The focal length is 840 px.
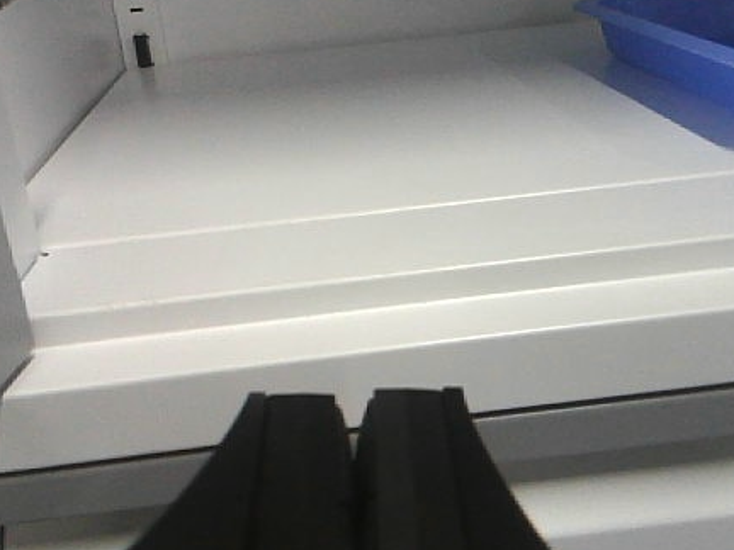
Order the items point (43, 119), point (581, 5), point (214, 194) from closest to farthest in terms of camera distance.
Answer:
1. point (214, 194)
2. point (43, 119)
3. point (581, 5)

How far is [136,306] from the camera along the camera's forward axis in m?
0.25

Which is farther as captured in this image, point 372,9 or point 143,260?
point 372,9

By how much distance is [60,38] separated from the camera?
1.457ft

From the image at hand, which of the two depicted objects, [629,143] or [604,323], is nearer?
[604,323]

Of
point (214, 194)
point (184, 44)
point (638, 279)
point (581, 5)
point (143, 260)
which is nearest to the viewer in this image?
point (638, 279)

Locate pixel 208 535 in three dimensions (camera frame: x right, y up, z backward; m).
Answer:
(-0.015, -0.025, -0.082)

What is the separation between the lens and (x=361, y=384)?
234 mm

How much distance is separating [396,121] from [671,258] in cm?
19.0

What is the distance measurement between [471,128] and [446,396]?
0.30 meters

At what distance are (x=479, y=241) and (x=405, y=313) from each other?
0.128 feet

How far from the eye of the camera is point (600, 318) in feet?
0.78

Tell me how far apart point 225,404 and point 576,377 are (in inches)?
3.89

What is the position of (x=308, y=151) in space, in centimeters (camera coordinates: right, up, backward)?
(-2.7, 5.6, -38.1)

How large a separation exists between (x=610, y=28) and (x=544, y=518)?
1.014 ft

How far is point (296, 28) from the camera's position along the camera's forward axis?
24.20 inches

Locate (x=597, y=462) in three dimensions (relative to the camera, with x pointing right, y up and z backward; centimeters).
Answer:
(6.9, -5.6, -25.7)

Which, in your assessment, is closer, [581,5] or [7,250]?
[7,250]

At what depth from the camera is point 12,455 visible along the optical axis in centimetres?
23.3

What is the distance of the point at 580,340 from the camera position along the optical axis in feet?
0.77

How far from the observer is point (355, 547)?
0.266 feet

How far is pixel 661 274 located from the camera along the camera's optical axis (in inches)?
10.05

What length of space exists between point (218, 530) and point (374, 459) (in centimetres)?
1.9
